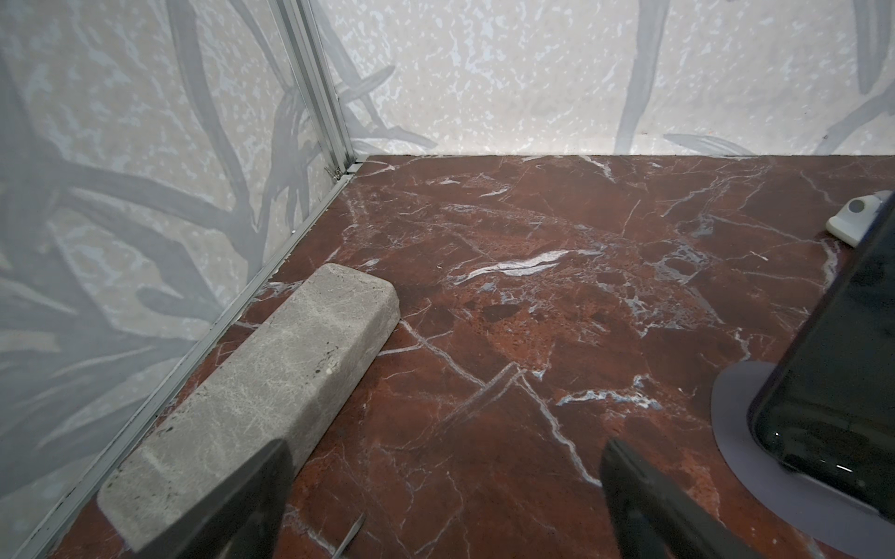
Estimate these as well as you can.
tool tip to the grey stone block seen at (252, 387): 12.9 centimeters.
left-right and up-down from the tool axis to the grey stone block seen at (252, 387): 10.4 centimeters to the left / 3.8 centimeters down.
